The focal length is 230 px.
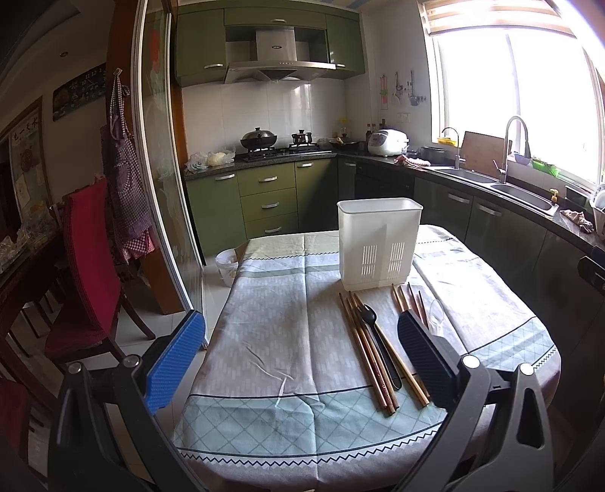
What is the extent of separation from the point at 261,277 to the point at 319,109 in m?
2.309

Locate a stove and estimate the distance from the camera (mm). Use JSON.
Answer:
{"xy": [280, 151], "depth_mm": 1959}

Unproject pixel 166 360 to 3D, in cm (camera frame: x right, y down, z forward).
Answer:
(-5.2, 4.3, 7.1)

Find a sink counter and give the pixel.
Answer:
(522,193)

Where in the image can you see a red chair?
(89, 261)

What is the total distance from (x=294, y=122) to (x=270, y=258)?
2.071 m

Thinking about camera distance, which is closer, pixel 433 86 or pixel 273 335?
pixel 273 335

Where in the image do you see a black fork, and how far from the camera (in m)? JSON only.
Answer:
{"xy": [378, 346], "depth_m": 0.304}

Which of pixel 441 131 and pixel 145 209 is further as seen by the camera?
pixel 441 131

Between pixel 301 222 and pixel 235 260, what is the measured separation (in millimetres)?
686

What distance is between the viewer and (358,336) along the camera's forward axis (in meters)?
0.326

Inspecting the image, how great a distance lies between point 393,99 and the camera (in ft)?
5.519

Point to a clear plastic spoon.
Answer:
(437, 312)

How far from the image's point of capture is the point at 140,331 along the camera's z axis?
1208 millimetres

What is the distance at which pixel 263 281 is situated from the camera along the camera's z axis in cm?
47.6

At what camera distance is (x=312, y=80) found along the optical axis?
1.998 metres

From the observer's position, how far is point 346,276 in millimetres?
411

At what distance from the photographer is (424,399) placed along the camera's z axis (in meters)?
0.212

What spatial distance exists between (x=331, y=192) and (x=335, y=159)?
11.98 inches

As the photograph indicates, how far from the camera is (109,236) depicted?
992mm

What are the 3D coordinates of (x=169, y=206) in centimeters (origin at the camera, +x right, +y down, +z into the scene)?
(-68.8, -22.0, 107.2)

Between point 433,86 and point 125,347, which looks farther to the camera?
point 433,86

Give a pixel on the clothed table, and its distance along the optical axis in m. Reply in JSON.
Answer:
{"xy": [276, 341], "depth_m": 0.336}
